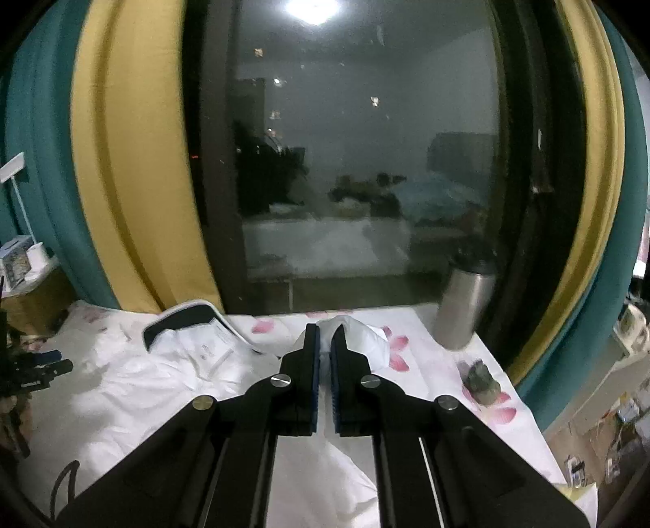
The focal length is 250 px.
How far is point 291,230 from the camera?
58.4 cm

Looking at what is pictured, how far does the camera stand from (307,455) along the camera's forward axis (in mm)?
226

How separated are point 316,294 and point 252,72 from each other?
555 millimetres

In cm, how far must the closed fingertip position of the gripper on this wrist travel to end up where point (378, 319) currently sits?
34.8

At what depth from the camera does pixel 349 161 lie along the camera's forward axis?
1.826 ft

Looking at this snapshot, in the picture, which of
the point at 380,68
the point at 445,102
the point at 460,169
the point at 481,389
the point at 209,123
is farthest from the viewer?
the point at 460,169

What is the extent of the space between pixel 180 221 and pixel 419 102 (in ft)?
2.105

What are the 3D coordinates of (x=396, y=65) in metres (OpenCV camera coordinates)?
(0.188, -0.526, 0.468)

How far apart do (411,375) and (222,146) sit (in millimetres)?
493

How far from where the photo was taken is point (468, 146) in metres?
0.640

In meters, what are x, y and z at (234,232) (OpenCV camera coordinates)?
(-0.180, -0.072, 0.474)

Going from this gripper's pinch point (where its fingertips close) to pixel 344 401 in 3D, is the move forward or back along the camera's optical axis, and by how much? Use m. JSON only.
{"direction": "back", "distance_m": 0.053}

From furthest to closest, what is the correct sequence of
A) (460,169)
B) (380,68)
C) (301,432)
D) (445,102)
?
(460,169) → (445,102) → (380,68) → (301,432)

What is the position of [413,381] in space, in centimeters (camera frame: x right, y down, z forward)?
(13.1, 16.5, 32.4)

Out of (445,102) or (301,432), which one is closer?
(301,432)

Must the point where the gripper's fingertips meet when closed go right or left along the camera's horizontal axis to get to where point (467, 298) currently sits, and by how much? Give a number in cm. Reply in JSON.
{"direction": "right", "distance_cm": 21.0}

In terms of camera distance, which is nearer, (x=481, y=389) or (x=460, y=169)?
(x=481, y=389)

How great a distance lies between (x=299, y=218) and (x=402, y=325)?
0.332 meters

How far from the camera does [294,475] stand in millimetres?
202

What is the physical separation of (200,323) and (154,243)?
15.7 centimetres

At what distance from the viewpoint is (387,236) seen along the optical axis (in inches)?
26.96

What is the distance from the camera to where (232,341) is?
0.377 metres

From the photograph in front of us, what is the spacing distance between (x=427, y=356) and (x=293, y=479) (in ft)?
0.903

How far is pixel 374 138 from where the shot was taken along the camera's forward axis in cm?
54.8

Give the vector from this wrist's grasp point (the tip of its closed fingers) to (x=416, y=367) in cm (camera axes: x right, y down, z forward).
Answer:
(14.1, 11.6, 21.8)

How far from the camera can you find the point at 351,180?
1.904 ft

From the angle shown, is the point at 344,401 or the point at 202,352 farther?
the point at 202,352
